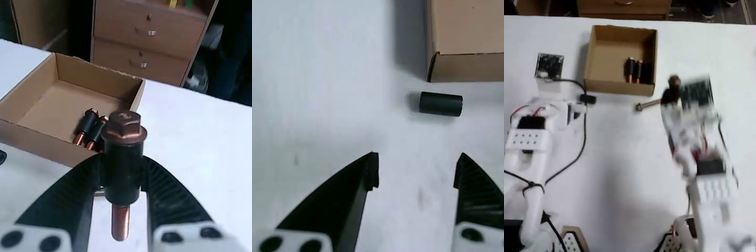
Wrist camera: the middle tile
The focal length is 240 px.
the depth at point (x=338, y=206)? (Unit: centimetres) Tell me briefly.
The depth is 9.3cm.
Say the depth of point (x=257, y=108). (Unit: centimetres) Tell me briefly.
It's roughly 22.5cm from the lens.
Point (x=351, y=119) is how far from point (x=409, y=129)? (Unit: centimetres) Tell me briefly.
Best guess: 5.3cm.
